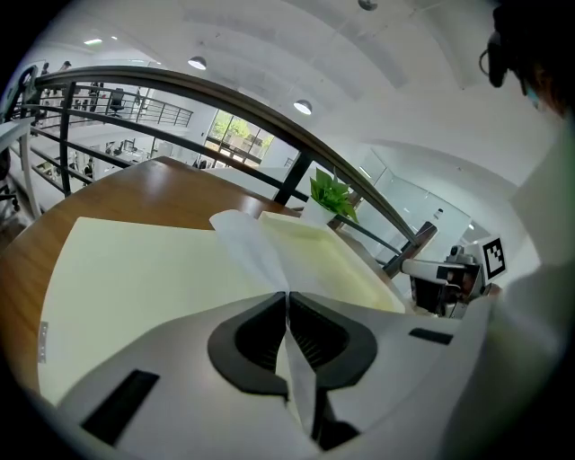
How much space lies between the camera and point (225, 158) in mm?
454

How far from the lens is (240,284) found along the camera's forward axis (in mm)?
175

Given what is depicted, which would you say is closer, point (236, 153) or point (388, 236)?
point (388, 236)

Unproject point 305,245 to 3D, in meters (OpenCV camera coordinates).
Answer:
(0.044, 0.039, 0.313)

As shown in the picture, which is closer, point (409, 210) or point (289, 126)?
point (289, 126)

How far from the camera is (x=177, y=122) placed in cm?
354.3

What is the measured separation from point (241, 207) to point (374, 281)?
15.07 inches

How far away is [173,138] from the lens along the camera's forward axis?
1.199ft

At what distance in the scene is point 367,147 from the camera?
9.231 ft

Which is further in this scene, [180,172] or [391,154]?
[391,154]

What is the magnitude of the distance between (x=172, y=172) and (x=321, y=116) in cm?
520.8

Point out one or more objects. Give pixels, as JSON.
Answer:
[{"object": "paper", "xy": [253, 244]}]

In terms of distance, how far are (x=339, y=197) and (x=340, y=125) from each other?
4.107 meters

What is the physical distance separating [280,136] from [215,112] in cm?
626.5

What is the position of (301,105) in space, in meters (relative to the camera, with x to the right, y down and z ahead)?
(0.357, -3.028, 2.644)

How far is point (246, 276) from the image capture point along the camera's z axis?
0.626 ft

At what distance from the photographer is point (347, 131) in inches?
113.91

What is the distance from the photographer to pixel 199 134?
4399 millimetres
